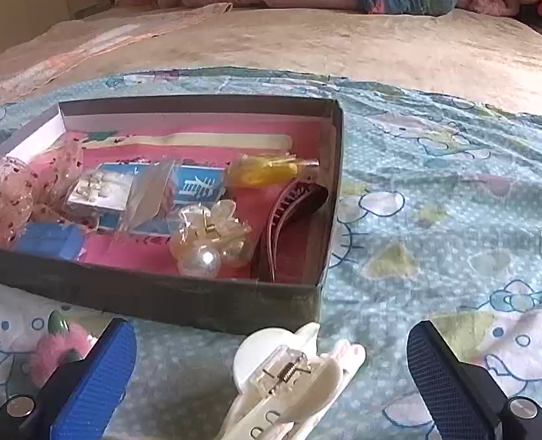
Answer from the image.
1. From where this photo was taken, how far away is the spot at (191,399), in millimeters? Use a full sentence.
From the viewpoint of this photo, the spot at (191,399) is 157 mm away.
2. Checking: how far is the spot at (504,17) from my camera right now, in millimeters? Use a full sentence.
Judging by eye, the spot at (504,17) is 1177 mm from the camera.
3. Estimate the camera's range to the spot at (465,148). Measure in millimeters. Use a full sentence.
The camera sees the spot at (465,148) at a depth of 331 mm.
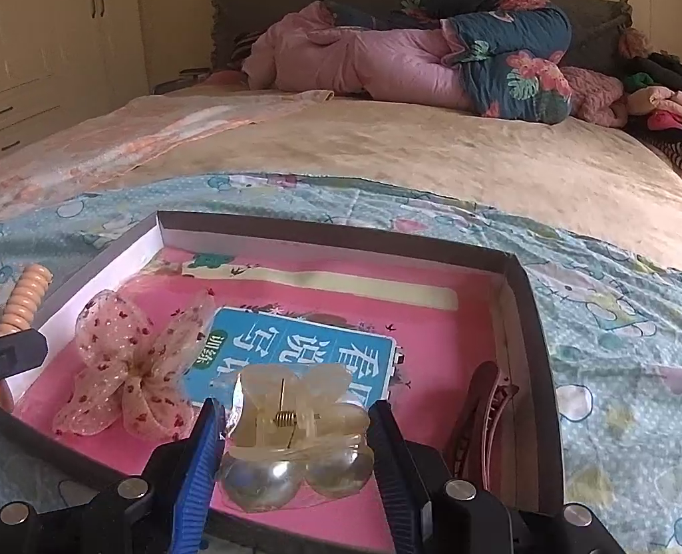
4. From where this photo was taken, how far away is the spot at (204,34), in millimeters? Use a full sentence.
From the viewpoint of this photo, the spot at (204,34) is 2168 mm away.
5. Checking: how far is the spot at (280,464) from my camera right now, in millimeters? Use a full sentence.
Judging by eye, the spot at (280,464) is 94 mm from the camera.
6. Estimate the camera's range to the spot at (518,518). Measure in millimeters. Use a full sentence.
The camera sees the spot at (518,518) at a depth of 69 mm.
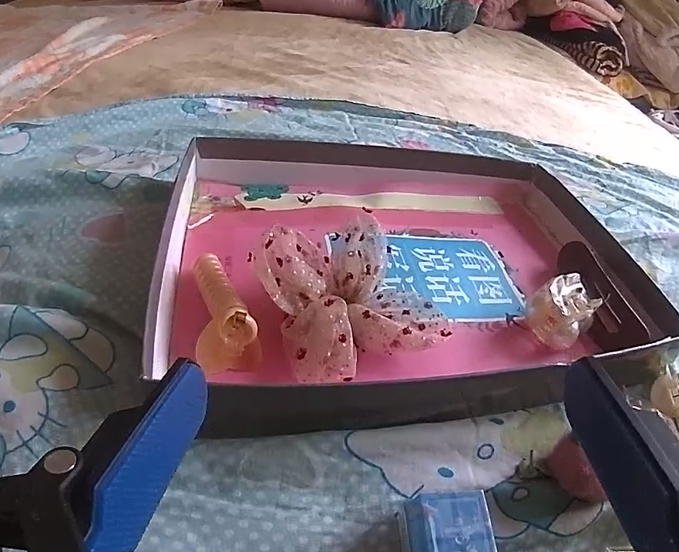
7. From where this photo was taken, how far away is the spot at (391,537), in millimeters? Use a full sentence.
From the viewpoint of this photo, the spot at (391,537) is 170 mm away.
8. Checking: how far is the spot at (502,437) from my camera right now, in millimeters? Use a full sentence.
Judging by eye, the spot at (502,437) is 210 mm from the camera.
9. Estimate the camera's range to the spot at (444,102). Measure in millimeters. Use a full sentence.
The camera sees the spot at (444,102) at a depth of 612 mm.
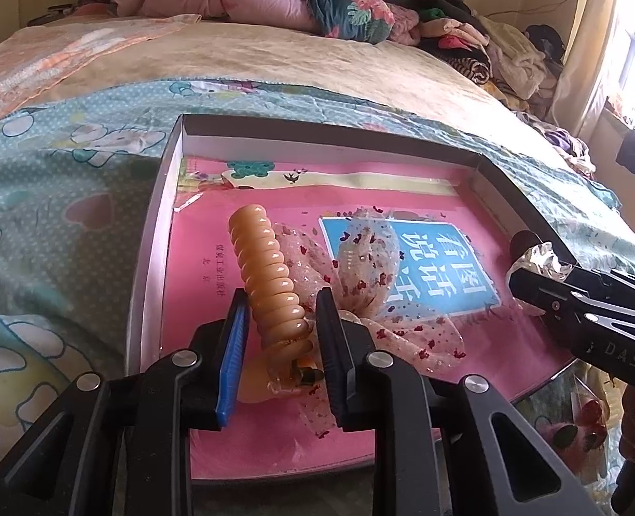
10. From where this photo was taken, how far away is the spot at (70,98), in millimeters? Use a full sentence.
From the viewpoint of this photo, the spot at (70,98) is 263 mm away.
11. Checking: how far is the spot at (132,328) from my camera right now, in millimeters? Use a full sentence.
Judging by eye, the spot at (132,328) is 96 mm from the camera.
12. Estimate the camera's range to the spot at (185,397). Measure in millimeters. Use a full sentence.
The camera sees the spot at (185,397) at a depth of 66 mm.
